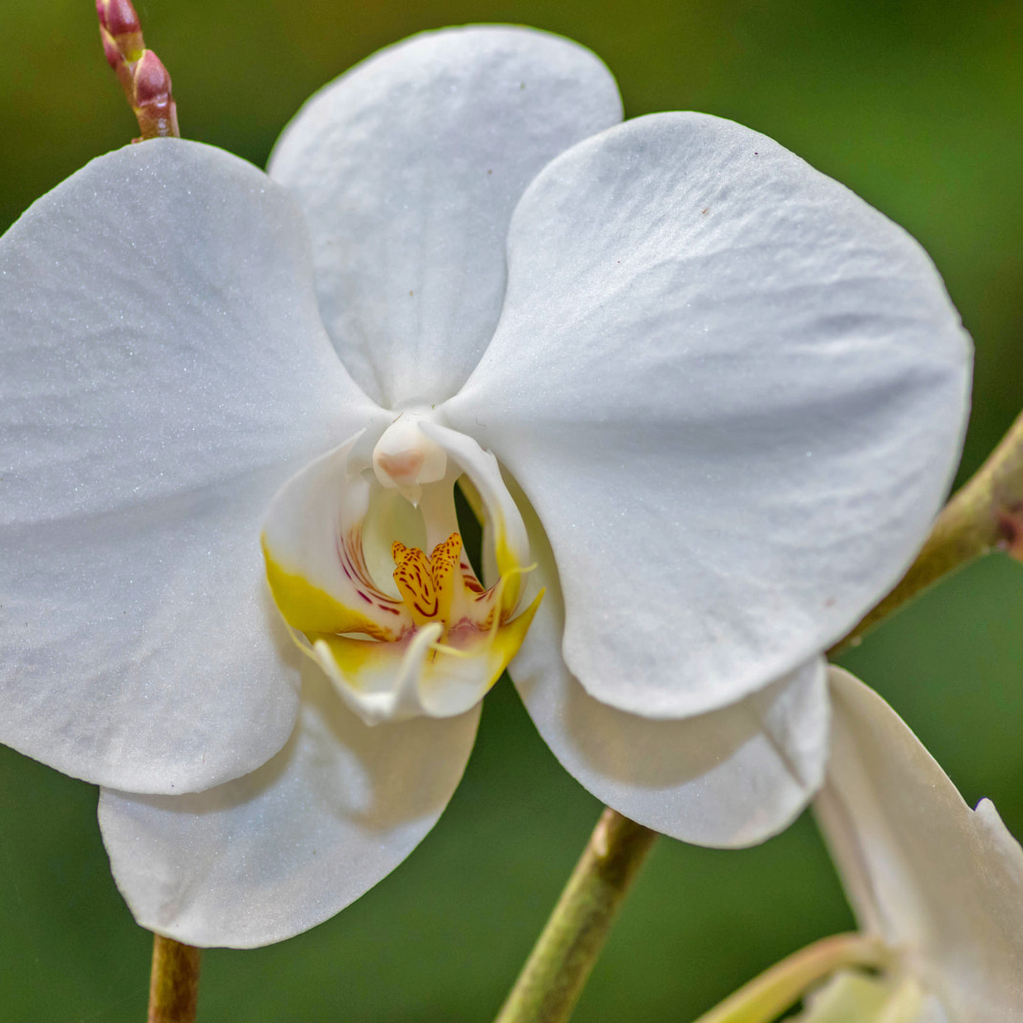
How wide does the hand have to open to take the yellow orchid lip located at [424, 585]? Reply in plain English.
About 2.3 centimeters.

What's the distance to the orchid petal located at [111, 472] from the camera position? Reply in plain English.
Estimated at 16.4 centimeters.

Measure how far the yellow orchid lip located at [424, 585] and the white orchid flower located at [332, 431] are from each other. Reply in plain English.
They're about 1.5 centimeters apart.

